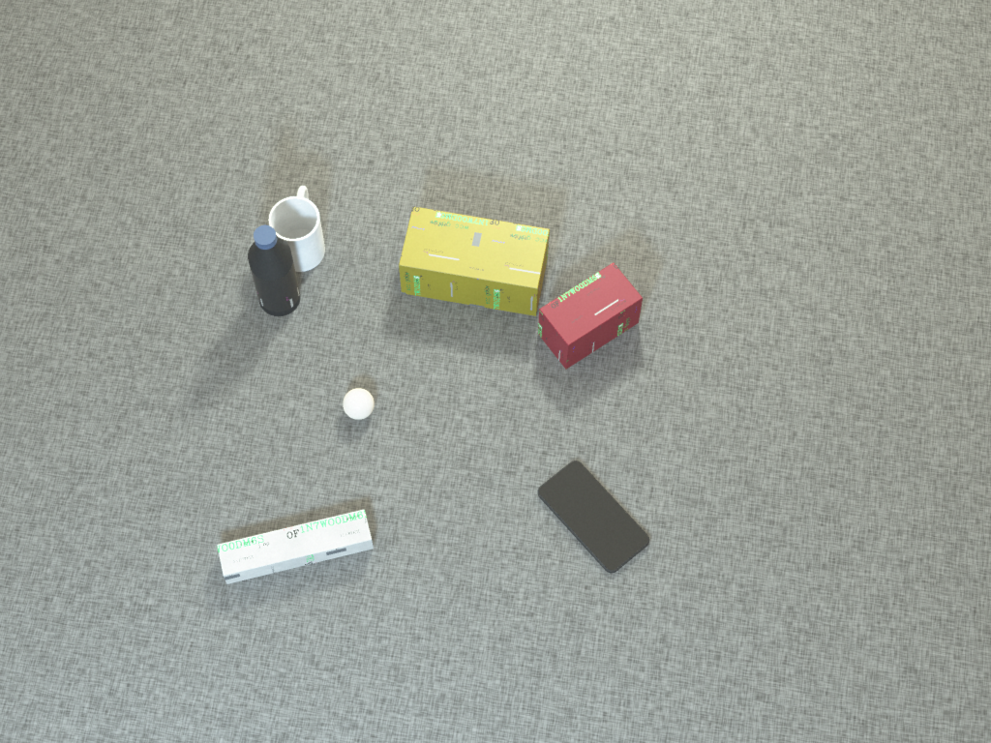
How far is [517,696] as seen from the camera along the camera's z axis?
226.5 cm

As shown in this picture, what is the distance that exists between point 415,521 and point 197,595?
30.3 centimetres

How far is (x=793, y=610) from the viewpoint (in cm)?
231.3

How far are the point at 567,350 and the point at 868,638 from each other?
551 mm

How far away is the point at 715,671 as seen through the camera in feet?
7.477

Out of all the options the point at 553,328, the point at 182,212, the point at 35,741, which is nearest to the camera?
the point at 35,741

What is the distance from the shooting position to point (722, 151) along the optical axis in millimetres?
2605

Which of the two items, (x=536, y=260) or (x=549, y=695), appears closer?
(x=549, y=695)

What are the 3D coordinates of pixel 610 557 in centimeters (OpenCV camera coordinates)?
(15.2, 24.7, 233.4)

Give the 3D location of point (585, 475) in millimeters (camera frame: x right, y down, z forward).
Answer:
(123, 141, 2383)

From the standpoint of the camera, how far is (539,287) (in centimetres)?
245.4

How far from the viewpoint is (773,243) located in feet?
8.337

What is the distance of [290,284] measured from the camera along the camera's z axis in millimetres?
2428

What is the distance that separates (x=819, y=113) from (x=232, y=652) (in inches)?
46.03

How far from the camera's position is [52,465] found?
2.395 meters

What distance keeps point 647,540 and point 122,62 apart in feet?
3.559

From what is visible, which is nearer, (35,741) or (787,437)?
(35,741)
